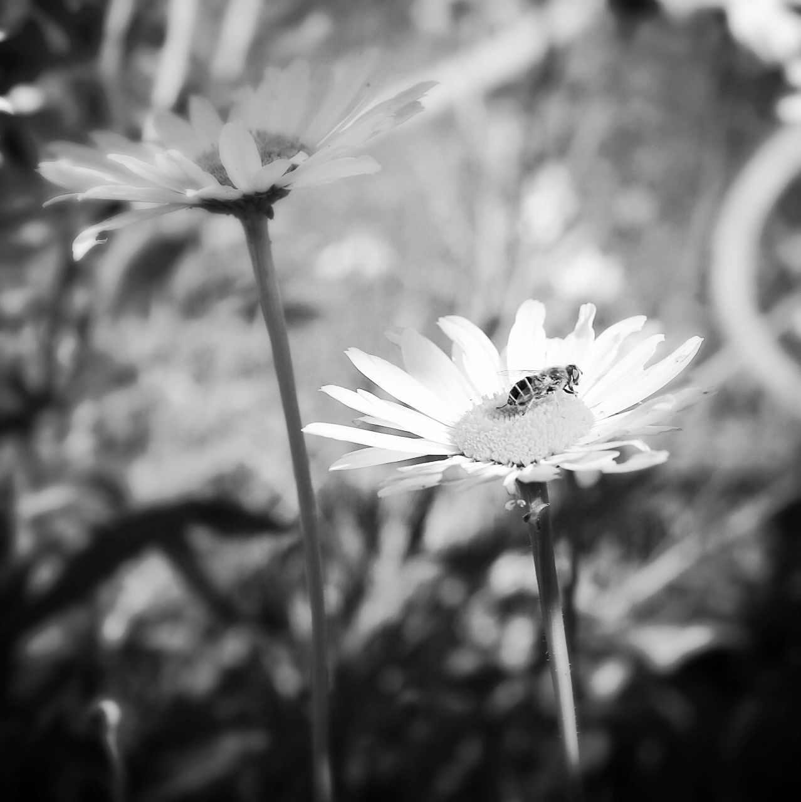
The longest side of the honey bee seen at (541,386) is approximately 0.013 m.
The estimated length of the flower center disc seen at (522,428) is 0.020 m.
A ruler laid along the white petal seen at (379,440) would read about 0.021 m.
